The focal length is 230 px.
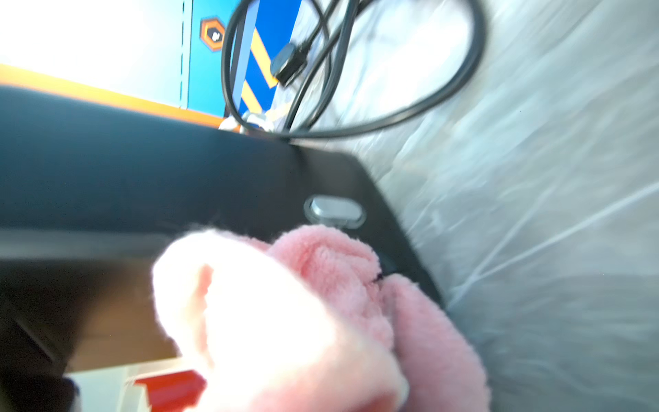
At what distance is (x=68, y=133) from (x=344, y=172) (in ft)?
0.441

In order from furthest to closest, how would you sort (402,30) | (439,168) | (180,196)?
(402,30), (439,168), (180,196)

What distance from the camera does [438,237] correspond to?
11.4 cm

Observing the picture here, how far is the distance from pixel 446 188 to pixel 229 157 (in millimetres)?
112

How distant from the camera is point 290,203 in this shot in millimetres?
115

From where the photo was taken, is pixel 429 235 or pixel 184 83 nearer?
pixel 429 235

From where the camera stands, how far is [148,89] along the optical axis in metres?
0.411

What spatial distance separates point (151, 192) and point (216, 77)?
414 mm

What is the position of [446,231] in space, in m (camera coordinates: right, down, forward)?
(0.060, 0.013, 0.111)

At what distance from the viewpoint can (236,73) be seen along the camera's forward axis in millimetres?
429

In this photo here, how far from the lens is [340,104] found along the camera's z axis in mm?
210

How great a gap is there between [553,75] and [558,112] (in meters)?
0.013

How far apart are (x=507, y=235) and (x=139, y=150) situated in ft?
0.520

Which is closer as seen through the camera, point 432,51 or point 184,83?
point 432,51

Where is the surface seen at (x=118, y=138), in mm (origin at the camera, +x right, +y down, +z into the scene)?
(-93, -26, 105)

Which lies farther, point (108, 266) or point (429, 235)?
point (429, 235)

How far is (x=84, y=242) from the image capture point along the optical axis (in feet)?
0.236

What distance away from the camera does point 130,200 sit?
8.5 cm

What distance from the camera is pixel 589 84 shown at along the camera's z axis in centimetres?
7.4

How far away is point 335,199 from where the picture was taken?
127 millimetres

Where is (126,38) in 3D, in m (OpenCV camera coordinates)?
(-0.306, -0.236, 0.359)

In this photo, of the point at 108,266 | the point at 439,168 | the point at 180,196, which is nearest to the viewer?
the point at 108,266

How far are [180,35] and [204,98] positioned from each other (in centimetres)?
9.6
